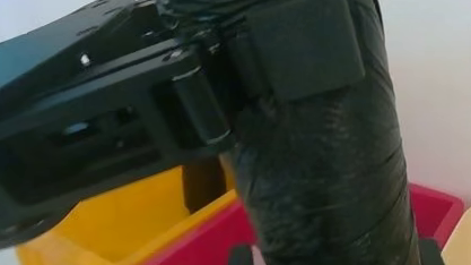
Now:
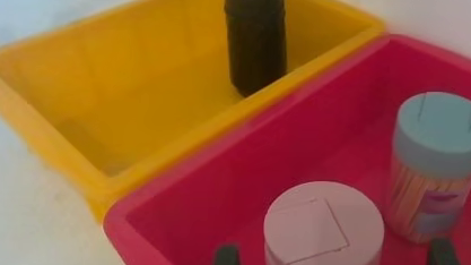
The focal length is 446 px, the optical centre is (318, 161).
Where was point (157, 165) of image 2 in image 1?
[151, 252]
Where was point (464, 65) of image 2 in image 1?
hidden
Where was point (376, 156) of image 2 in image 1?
hidden
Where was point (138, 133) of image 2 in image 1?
[114, 250]
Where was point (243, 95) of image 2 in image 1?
[195, 215]
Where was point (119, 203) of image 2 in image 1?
out of view
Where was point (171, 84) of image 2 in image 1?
[136, 213]
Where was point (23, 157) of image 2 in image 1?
out of view
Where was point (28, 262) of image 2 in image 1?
out of view
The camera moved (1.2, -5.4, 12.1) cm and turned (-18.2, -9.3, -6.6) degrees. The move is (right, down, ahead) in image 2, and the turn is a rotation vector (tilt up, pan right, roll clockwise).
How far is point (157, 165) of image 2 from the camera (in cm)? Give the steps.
In image 1: (151, 252)
Lens distortion: small
Corrected for the turn = (151, 252) rotated by (18.2, 9.3, 6.6) degrees = (230, 93)
Shift in x = 230 − 157 = 73 px
Pixels from centre = 230 − 318 = -88 px
Depth = (focal length × move right − pixels from centre × move ahead) ÷ shift = (446 × 1.2 − (-88) × 12.1) ÷ 73 = (535.2 − (-1064.8)) ÷ 73 = 1600 ÷ 73 = 21.9 cm
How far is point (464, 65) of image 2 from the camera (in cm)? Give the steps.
In image 1: hidden, so can't triangulate
Depth ≈ 29.4 cm
